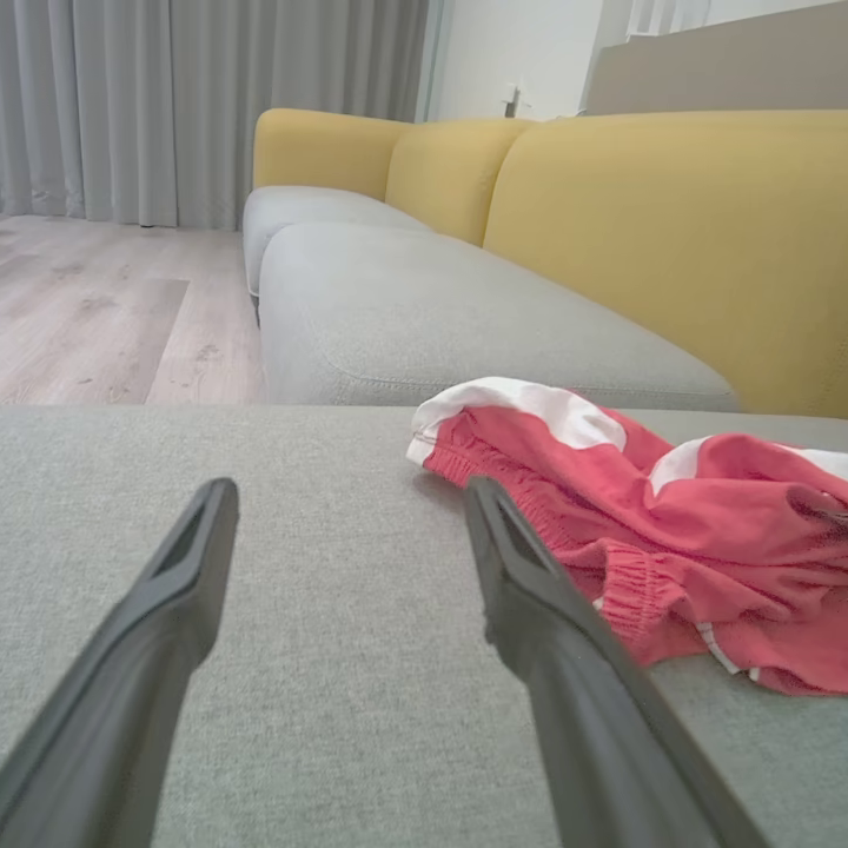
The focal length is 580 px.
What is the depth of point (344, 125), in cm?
251.8
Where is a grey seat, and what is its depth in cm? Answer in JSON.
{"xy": [402, 313], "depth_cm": 73.0}
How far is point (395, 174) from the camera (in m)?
2.48
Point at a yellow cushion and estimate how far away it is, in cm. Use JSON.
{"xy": [832, 245], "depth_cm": 64.8}
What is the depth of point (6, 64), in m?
2.88
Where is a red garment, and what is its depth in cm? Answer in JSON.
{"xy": [753, 551], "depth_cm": 21.4}
